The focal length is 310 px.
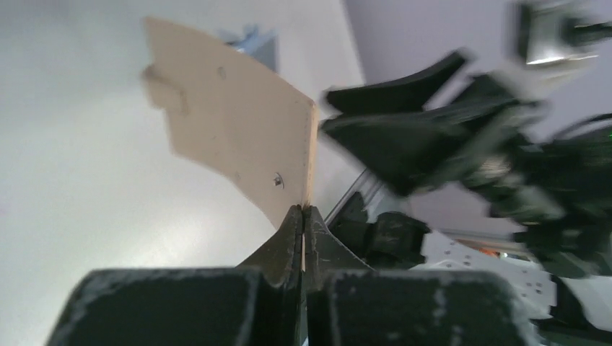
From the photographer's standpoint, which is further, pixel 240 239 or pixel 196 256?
pixel 240 239

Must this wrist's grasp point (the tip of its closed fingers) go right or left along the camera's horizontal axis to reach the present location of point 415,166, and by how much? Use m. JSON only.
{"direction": "right", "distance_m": 0.079}

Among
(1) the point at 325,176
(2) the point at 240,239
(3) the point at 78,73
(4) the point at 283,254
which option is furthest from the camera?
(1) the point at 325,176

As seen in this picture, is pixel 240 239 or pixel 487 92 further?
pixel 240 239

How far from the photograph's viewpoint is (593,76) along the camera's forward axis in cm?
48.8

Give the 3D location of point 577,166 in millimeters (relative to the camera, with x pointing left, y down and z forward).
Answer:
(-187, -5, 212)

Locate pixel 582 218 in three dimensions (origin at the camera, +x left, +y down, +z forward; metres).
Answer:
(-0.206, 0.033, 0.231)

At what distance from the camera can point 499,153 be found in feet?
0.721

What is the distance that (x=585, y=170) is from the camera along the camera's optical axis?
208mm

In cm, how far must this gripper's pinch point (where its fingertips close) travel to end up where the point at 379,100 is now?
15.6

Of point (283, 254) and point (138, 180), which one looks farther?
point (138, 180)

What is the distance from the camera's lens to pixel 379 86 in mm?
264

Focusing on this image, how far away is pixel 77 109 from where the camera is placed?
257 mm

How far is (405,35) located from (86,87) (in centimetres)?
54.8

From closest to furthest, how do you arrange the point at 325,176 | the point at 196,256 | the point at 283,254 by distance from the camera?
the point at 283,254, the point at 196,256, the point at 325,176

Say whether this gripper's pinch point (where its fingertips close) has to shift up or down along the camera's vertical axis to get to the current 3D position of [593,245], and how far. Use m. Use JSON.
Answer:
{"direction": "down", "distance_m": 0.037}

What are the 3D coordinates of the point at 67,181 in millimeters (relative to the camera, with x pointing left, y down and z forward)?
(197, 6, 252)

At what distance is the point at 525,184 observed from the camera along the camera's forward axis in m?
0.230

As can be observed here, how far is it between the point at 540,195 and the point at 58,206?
37.7 cm

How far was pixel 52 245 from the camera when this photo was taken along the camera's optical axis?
24.4cm

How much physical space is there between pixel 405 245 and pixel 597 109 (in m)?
0.403

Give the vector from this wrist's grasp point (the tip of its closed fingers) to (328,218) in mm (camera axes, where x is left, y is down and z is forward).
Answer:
(-37, 59, 389)

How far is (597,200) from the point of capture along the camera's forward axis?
209mm

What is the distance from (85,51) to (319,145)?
1.102 ft

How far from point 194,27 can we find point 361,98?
21.0cm

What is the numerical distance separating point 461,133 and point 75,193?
11.87 inches

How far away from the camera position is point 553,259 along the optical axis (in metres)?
0.259
